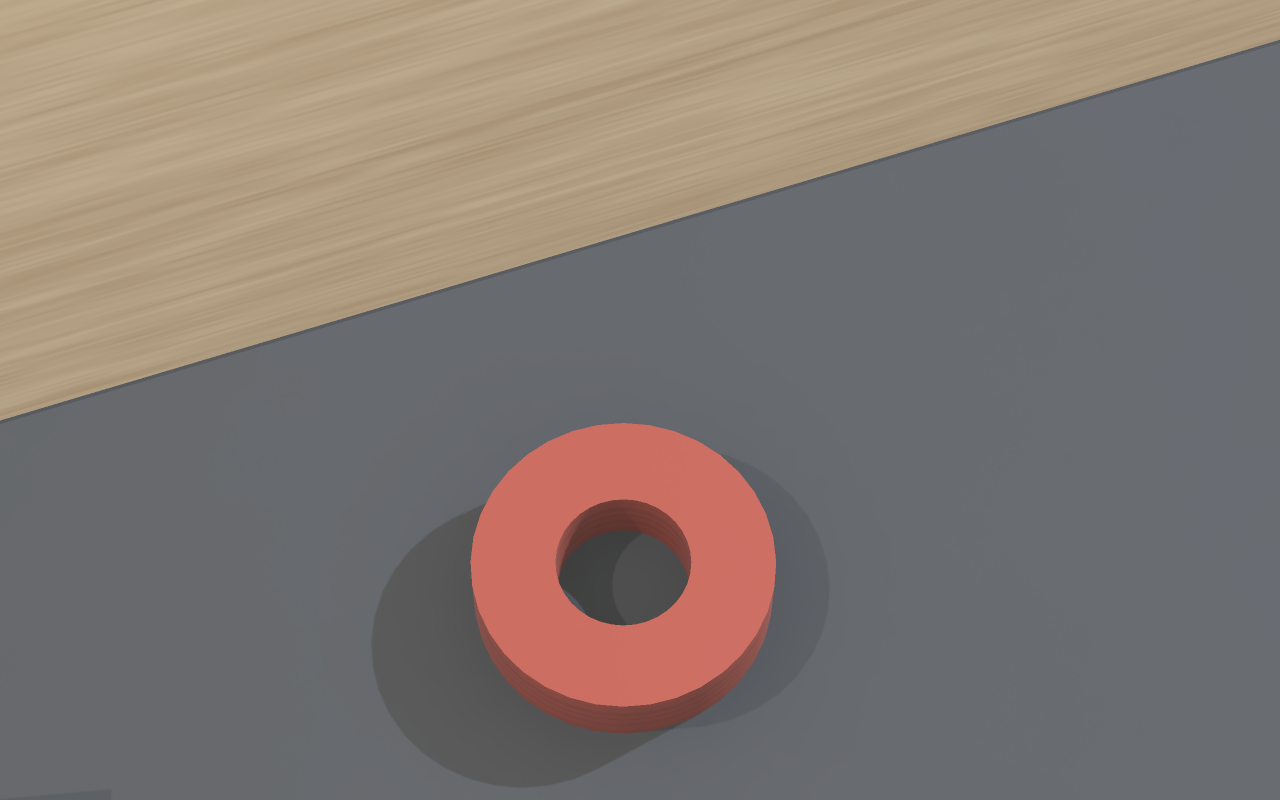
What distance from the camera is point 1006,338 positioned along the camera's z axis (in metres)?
0.768

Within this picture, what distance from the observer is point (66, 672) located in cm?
72.9

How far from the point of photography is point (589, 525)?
73.7 cm

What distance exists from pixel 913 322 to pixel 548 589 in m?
0.122

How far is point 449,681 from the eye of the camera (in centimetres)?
72.8

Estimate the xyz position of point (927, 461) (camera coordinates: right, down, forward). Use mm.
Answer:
(71, 15, 753)

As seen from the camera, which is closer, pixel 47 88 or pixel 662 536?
pixel 662 536

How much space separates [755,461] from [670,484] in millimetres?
32

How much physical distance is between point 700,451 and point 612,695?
0.214ft

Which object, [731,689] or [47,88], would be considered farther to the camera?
[47,88]

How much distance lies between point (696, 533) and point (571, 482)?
0.106ft

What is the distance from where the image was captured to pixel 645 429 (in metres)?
0.736

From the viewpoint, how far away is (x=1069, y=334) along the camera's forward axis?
768 mm

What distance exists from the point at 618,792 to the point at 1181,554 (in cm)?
14.9

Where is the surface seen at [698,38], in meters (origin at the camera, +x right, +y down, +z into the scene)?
(0.025, -0.152, 1.286)

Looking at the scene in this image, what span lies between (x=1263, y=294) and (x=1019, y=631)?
11.3 cm

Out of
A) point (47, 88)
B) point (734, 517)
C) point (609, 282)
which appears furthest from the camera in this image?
point (47, 88)

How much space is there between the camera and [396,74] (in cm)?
123.2

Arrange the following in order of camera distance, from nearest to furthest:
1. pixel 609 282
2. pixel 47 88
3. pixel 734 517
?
pixel 734 517 → pixel 609 282 → pixel 47 88

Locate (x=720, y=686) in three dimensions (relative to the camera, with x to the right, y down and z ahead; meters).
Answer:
(0.019, 0.067, 0.718)

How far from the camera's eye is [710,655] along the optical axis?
71.1cm

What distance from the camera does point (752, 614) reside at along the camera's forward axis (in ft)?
2.348
